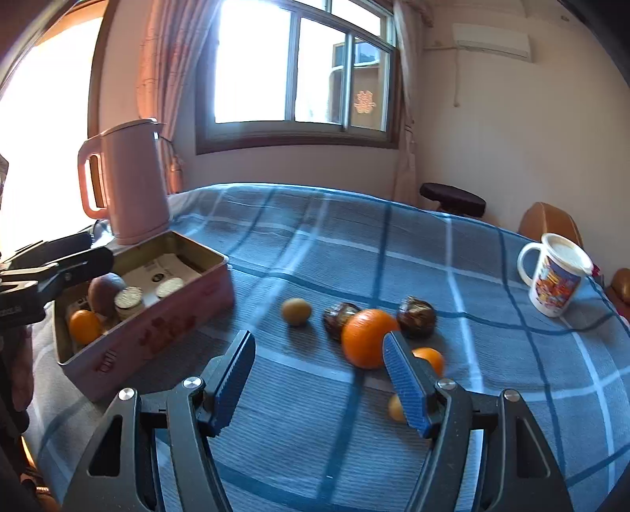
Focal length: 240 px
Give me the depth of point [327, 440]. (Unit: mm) 131 mm
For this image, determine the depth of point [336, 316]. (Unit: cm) 20.8 cm
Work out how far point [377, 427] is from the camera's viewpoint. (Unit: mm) 139 mm
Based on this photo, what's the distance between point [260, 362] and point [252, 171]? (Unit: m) 1.272 m
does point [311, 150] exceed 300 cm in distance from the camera No
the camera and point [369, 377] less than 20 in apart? Yes
